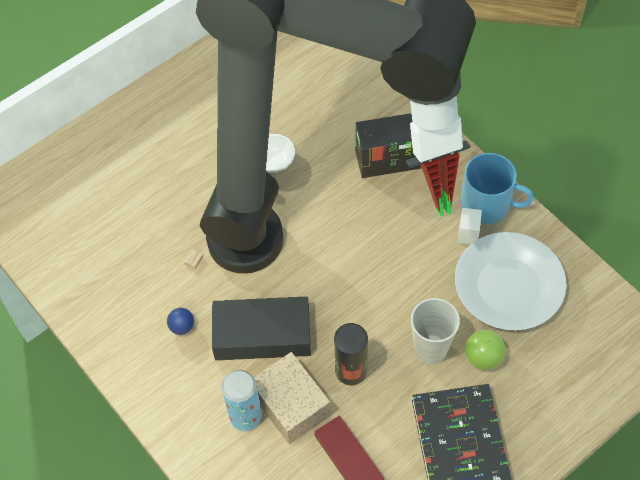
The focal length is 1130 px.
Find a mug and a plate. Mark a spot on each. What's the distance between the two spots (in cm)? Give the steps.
Mug: at (491, 180), depth ≈ 204.2 cm
Plate: at (510, 281), depth ≈ 195.0 cm
Difference in the image plane ≈ 18.0 cm
Depth difference = 204.2 − 195.0 = 9.2 cm
Straight-line distance = √(difference in the image plane² + depth difference²) = √(18.0² + 9.2²) = 20.2 cm
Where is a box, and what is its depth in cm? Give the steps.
Pixel: (291, 398)
Edge pixels: (268, 367), (312, 427)
Apparent span = √((312 − 268)² + (427 − 367)²) = 74 px
Physical span ≈ 11.8 cm
Depth = focal length × physical span ÷ apparent span = 1130 × 11.8 ÷ 74 = 180.2 cm
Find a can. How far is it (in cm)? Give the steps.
Pixel: (242, 400)
Edge pixels: (225, 403), (258, 397)
Apparent span = √((258 − 225)² + (403 − 397)²) = 34 px
Physical span ≈ 5.0 cm
Depth = focal length × physical span ÷ apparent span = 1130 × 5.0 ÷ 34 = 166.2 cm
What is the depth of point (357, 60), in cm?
220.4
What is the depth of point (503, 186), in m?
2.031
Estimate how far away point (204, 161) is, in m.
2.095
